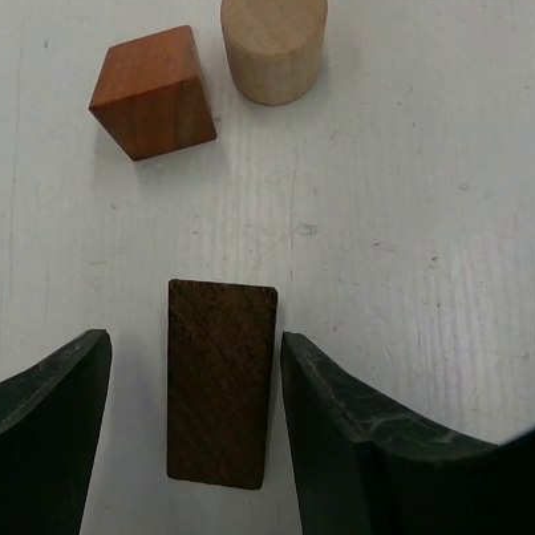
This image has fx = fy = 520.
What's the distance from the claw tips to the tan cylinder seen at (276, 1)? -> 9.8 cm
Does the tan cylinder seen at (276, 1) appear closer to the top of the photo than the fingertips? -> Yes
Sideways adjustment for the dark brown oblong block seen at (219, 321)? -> Right: 0.8 cm
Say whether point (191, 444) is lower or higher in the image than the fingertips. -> Lower
